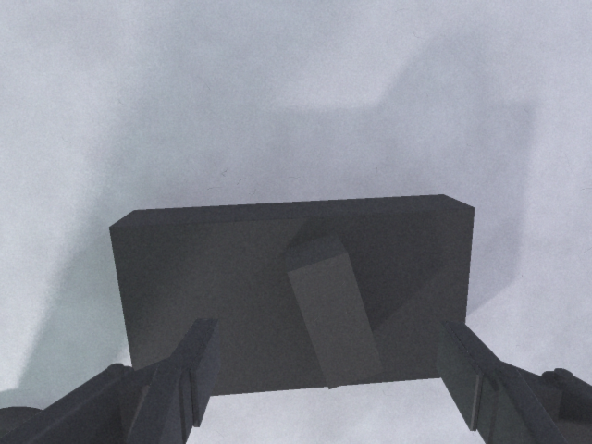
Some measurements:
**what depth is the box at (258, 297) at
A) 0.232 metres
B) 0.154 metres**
A

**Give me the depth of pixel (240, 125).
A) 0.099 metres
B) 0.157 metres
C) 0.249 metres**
C

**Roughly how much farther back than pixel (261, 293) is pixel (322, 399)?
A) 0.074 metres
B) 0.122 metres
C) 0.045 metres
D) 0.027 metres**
A

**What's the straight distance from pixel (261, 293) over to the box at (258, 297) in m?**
0.003 metres

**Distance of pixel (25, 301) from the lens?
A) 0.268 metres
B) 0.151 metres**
A

